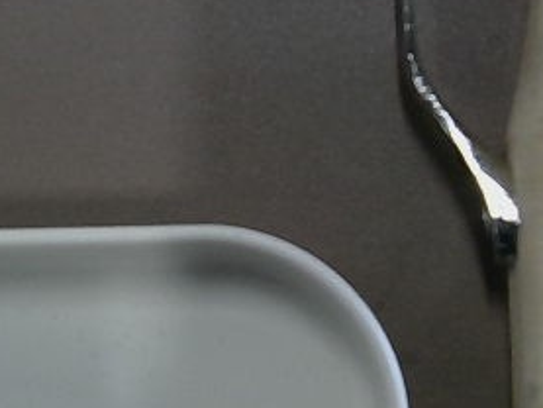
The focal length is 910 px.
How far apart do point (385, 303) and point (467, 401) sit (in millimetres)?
23

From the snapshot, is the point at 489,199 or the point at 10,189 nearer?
the point at 489,199

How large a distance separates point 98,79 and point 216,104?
0.023m

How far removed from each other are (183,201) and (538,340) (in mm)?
68

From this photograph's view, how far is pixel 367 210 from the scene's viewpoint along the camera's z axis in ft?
0.544

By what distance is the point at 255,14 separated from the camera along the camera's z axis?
0.170m

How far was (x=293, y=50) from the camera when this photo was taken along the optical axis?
0.168 m

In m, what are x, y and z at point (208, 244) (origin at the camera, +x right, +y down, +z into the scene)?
(-0.011, 0.007, 0.166)

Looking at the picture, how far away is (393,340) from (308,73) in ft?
0.168

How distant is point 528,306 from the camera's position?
149mm

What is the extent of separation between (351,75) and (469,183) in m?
0.029

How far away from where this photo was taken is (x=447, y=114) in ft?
0.524

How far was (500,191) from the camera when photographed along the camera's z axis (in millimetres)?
153

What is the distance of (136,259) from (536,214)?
0.072m

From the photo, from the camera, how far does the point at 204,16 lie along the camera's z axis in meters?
0.171

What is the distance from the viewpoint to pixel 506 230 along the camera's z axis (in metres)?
0.152

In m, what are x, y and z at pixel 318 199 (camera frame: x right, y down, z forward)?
(0.009, -0.001, 0.167)

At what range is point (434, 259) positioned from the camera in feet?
0.538

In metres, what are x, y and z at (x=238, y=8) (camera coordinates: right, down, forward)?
(-0.006, -0.036, 0.170)
